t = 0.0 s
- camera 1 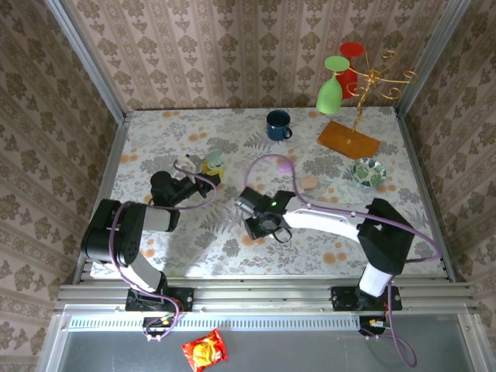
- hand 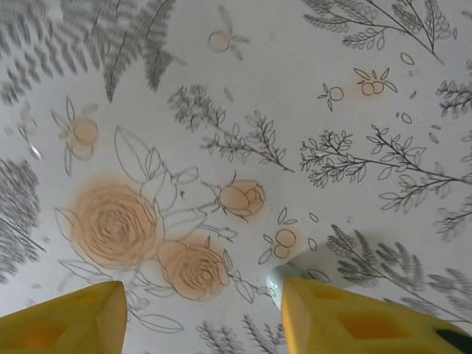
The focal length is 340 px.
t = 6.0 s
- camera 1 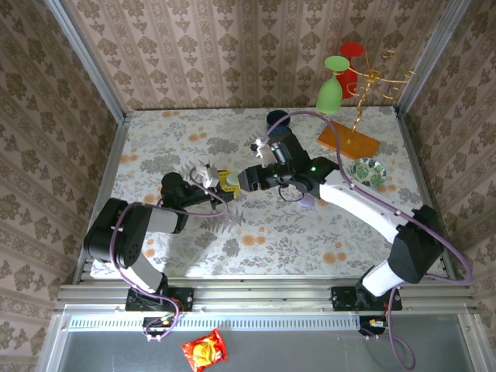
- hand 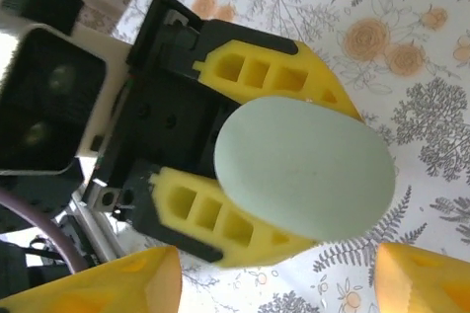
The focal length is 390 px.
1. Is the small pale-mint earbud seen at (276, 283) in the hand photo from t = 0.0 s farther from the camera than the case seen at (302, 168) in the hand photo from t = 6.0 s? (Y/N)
Y
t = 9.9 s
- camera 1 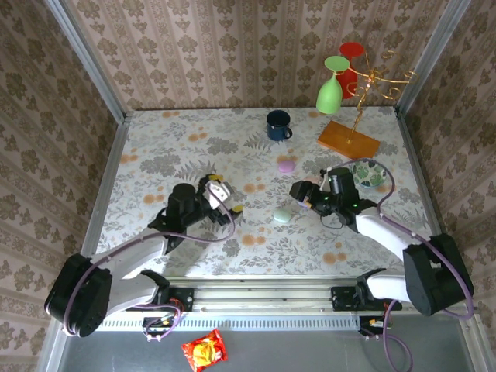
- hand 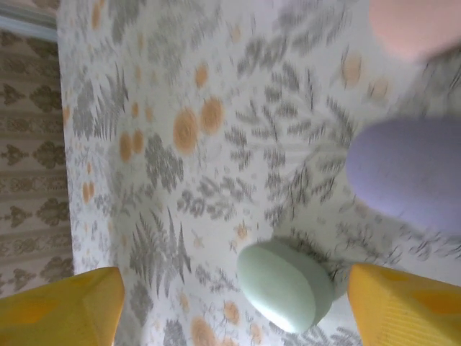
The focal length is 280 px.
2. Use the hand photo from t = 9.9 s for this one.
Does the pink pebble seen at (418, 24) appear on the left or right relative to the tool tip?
right
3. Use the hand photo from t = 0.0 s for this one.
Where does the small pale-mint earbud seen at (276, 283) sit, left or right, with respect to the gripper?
right
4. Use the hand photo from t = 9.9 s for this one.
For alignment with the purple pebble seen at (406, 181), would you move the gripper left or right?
right
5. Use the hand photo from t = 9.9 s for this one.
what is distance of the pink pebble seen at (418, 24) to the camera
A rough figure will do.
10 cm
